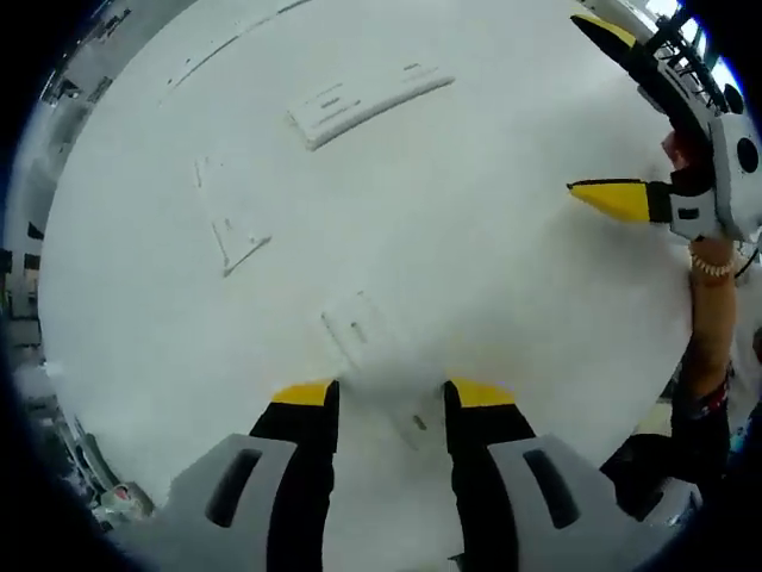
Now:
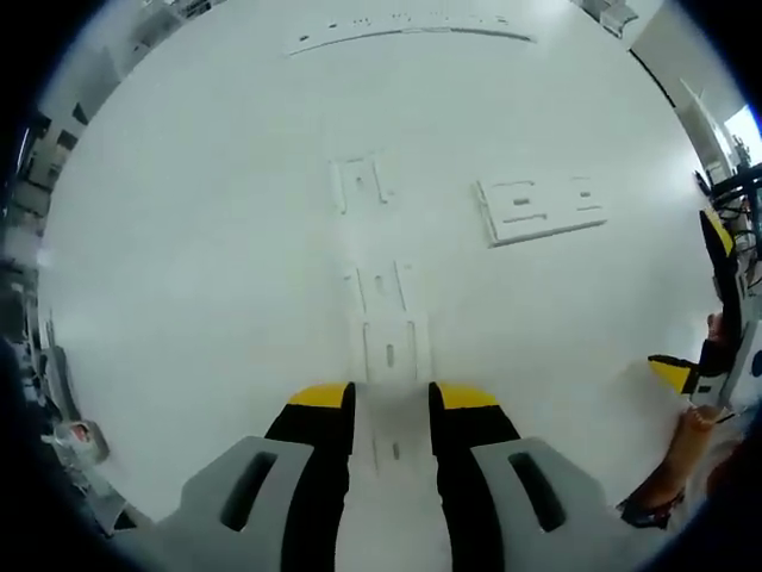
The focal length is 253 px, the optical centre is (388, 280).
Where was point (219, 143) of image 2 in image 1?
[205, 192]
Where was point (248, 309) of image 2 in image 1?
[317, 339]
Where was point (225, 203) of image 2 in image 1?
[243, 247]
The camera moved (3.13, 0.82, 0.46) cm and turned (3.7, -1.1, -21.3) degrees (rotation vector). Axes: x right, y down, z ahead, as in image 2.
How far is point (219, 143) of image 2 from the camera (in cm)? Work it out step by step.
Match in image 1: (205, 192)
Lens distortion: too large to triangulate
Estimated depth ≈ 13.9 cm
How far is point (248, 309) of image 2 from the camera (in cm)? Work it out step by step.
Match in image 1: (317, 339)
Lens distortion: too large to triangulate
Estimated depth ≈ 12.4 cm
